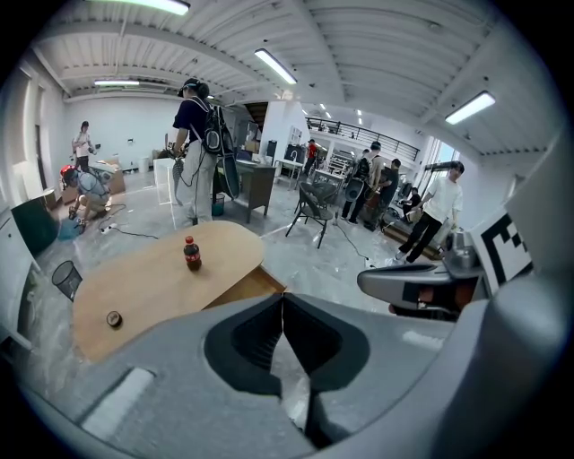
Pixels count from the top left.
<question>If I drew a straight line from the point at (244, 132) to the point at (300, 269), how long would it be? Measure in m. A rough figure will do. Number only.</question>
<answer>5.4</answer>
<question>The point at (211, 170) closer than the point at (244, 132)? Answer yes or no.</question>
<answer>yes</answer>
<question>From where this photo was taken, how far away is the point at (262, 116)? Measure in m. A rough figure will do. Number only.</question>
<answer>4.6</answer>
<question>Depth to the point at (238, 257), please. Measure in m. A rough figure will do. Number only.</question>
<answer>0.7</answer>
